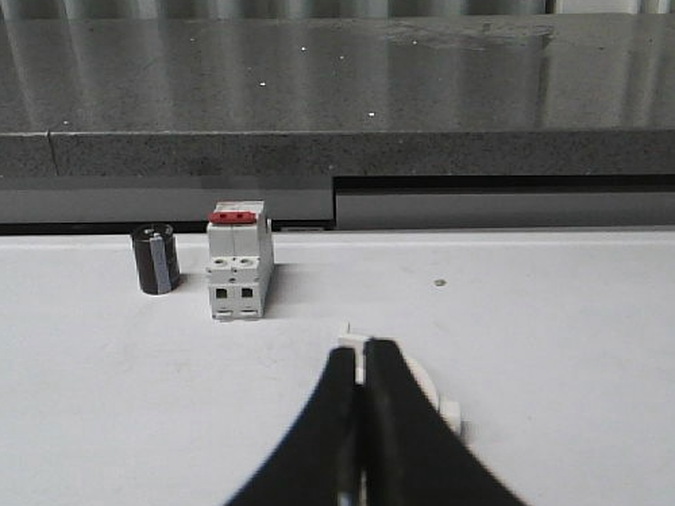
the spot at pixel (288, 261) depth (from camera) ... 54.5 cm.
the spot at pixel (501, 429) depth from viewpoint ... 37.1 cm.
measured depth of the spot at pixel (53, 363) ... 43.9 cm.
